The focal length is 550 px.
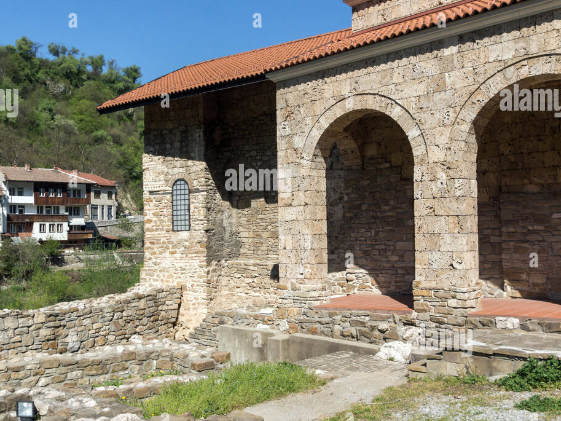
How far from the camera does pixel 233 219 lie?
55.3 feet

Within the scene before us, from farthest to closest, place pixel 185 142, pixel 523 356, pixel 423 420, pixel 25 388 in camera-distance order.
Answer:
pixel 185 142 → pixel 25 388 → pixel 523 356 → pixel 423 420

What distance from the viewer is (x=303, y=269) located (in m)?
12.0

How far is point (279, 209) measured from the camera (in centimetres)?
1253

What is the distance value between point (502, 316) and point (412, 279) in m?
3.94

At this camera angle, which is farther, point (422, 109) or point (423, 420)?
point (422, 109)

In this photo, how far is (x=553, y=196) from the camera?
11157mm

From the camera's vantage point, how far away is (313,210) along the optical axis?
12.1 metres

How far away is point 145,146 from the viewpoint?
17394 mm

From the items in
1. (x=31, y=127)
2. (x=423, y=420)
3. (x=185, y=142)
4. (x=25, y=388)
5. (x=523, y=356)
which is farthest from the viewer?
(x=31, y=127)

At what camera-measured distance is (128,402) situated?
779cm

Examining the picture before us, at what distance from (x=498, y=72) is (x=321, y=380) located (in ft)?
19.5

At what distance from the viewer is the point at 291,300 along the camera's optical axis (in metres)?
12.1

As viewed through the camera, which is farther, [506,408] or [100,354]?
[100,354]

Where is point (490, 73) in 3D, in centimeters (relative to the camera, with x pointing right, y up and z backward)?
(361, 236, -954)

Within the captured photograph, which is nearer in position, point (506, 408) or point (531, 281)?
point (506, 408)

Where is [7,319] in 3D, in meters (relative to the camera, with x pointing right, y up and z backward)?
(-5.96, -2.39, -11.67)

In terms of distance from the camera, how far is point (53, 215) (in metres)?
46.8

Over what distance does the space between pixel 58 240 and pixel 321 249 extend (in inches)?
1560

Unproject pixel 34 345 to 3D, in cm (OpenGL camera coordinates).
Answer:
(-553, -303, -1206)

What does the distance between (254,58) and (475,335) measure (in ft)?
36.1

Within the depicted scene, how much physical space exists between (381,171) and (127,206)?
51160 millimetres

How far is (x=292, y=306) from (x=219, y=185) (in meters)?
5.78
